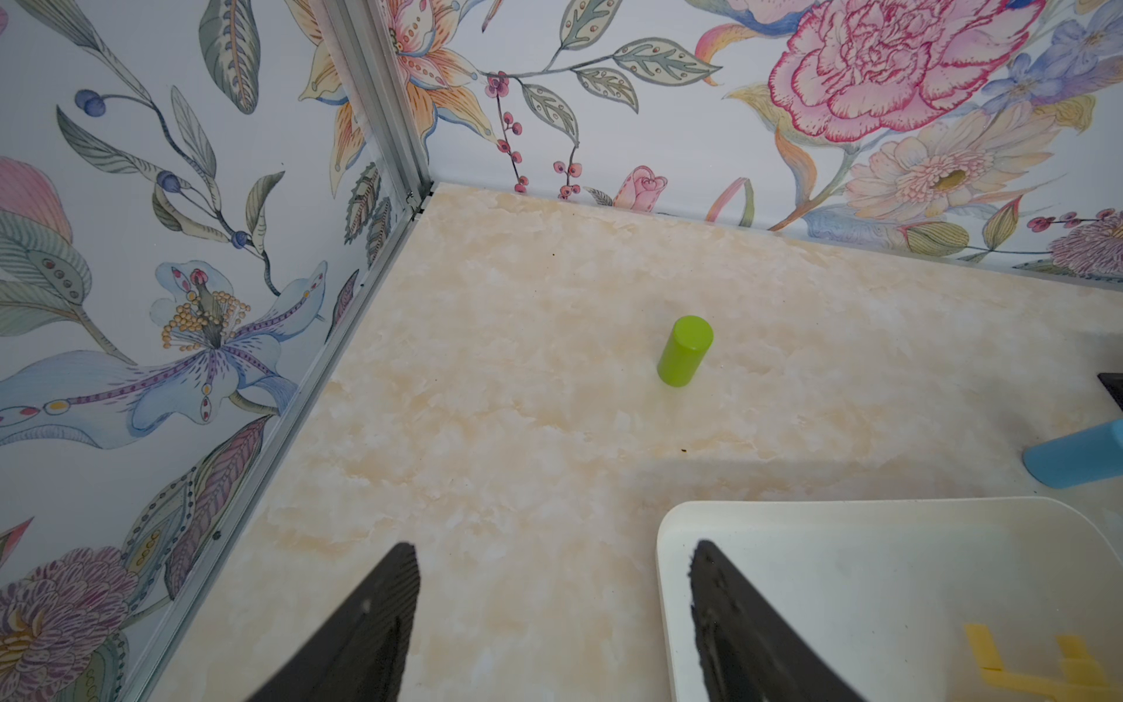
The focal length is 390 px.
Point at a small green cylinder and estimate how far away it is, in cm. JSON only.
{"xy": [692, 334], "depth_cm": 28.9}
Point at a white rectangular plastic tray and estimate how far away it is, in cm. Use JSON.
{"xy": [875, 576], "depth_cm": 25.9}
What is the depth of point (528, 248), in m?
0.413
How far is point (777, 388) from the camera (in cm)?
33.0
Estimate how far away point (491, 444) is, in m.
0.306
